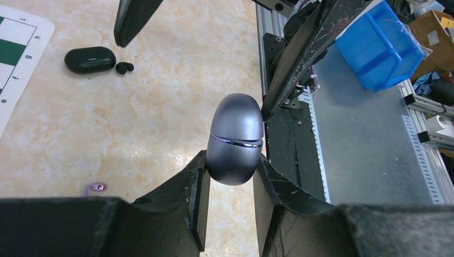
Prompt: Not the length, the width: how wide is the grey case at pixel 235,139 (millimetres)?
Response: roughly 26 mm

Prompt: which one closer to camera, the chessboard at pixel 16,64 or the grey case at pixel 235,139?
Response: the grey case

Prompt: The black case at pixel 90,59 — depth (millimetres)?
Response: roughly 333 mm

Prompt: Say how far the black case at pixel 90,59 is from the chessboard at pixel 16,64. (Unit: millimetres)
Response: roughly 90 mm

